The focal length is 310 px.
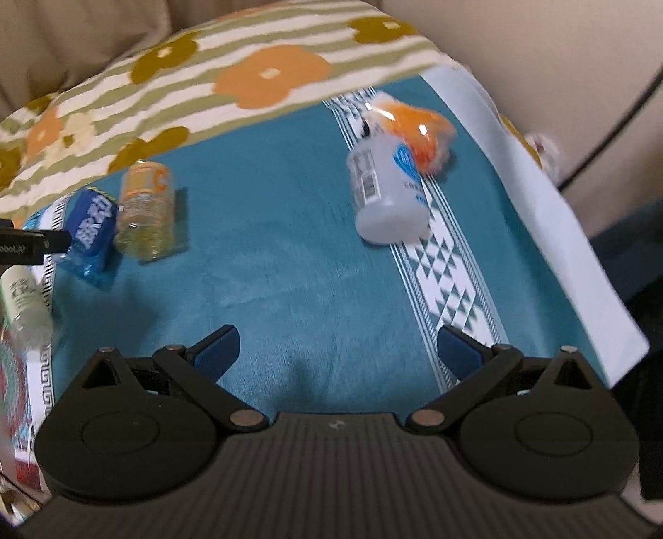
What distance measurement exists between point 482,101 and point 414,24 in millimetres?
945

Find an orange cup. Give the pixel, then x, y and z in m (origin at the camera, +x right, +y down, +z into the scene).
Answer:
(417, 128), at (0.072, -0.115, 0.253)

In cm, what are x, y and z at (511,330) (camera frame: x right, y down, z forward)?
(14.9, 6.2, 22.8)

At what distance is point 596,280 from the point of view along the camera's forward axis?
18.5 centimetres

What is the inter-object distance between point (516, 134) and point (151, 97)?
901 millimetres

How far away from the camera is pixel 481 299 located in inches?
9.48

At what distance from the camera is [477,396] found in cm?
6.2

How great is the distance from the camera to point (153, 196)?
23.6 cm

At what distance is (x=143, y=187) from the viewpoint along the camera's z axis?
23.3 cm

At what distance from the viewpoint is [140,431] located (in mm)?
45

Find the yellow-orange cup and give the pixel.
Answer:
(145, 211)

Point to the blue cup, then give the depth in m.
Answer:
[91, 228], 0.227 m

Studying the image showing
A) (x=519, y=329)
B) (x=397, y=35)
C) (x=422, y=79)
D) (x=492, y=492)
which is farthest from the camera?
(x=397, y=35)

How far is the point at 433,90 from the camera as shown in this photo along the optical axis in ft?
1.159

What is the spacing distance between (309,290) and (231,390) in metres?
0.104

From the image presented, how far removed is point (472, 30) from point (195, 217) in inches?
36.64

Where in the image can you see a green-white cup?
[23,302]

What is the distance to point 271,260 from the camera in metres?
0.262

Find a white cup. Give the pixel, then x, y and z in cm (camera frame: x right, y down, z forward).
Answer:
(388,193), at (3.7, -4.6, 21.6)

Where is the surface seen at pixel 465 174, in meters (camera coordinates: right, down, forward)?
(0.134, -0.086, 0.293)

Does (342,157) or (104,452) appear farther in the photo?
(342,157)

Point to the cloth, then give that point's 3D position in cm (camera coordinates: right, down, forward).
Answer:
(269,257), at (-5.7, 0.0, 26.3)

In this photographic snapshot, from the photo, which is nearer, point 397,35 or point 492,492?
point 492,492
